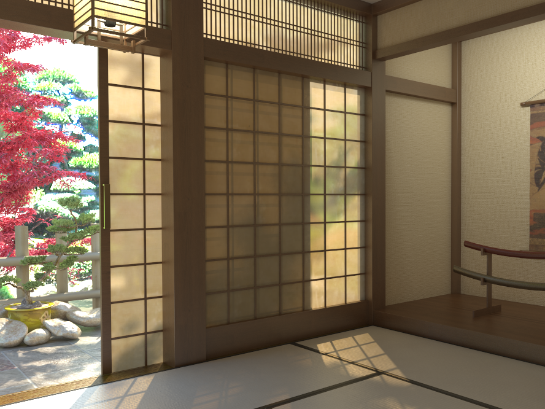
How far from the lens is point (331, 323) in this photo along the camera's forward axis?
4.82 m

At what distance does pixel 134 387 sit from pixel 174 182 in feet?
4.54

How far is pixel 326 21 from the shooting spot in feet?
15.9

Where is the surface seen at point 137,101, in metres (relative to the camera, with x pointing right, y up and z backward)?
(-0.96, 0.73, -3.88)

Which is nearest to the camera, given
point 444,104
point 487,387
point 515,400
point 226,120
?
point 515,400

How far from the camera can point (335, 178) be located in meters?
4.91

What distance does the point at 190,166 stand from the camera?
3.92 meters

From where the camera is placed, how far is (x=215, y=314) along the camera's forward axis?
4156 millimetres

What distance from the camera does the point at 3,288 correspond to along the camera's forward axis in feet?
29.7

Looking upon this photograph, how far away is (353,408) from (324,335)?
164 centimetres

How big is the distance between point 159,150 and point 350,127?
1876 millimetres

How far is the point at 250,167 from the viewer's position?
14.3 feet

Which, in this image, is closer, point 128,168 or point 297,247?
point 128,168

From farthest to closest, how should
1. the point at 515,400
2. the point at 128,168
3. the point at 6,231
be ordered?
1. the point at 6,231
2. the point at 128,168
3. the point at 515,400

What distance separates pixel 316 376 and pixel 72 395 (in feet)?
5.01

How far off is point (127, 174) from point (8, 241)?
3575 millimetres

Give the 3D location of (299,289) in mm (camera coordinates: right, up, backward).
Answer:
(230, -730, -4661)

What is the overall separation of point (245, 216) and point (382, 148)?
64.6 inches

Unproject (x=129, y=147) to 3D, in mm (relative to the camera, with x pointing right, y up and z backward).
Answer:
(-1001, 398, -3852)

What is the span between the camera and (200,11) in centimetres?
396

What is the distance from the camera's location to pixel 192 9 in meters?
3.92

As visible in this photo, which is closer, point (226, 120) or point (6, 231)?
point (226, 120)
